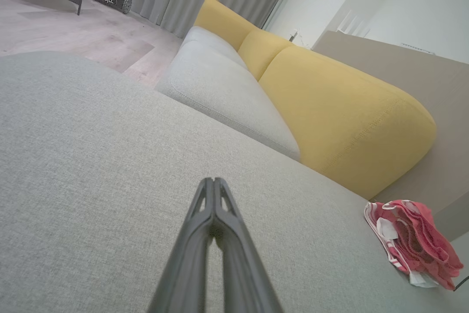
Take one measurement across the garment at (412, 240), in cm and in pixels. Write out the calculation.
Physical span ≈ 18.3 cm
Opposite edges: (389, 201), (439, 285)
Span in pixels = √((439 − 389)² + (285 − 201)²) = 98 px
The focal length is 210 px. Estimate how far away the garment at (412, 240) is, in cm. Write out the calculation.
Depth = focal length × physical span / span in pixels = 210 × 18.3 / 98 = 39.2 cm
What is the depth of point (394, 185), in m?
0.79
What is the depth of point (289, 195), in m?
0.36
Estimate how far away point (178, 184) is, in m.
0.26
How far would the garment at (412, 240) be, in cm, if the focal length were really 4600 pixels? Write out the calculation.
Depth = focal length × physical span / span in pixels = 4600 × 18.3 / 98 = 859.0 cm
